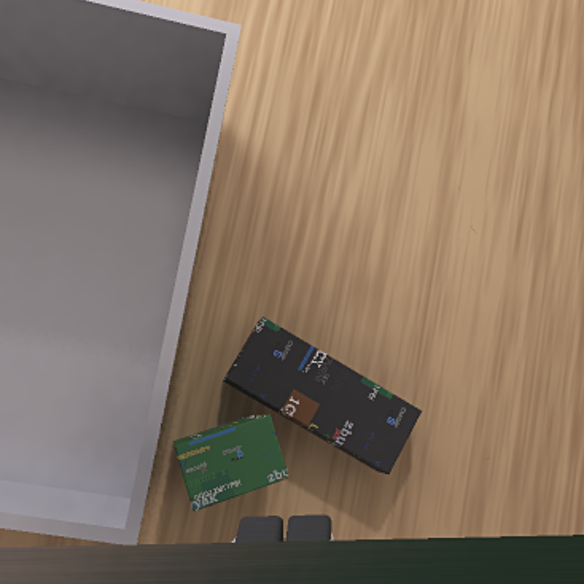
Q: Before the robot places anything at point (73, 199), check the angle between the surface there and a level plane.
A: 0 deg
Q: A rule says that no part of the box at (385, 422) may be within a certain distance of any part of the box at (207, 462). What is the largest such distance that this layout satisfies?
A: 8 mm
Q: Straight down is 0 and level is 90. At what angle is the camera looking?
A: 11 deg
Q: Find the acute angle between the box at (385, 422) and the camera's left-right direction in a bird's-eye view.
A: 30 deg
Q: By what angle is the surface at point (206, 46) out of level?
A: 90 deg
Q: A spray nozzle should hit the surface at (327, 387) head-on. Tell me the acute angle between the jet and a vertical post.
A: 0 deg
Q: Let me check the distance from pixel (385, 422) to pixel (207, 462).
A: 124 mm
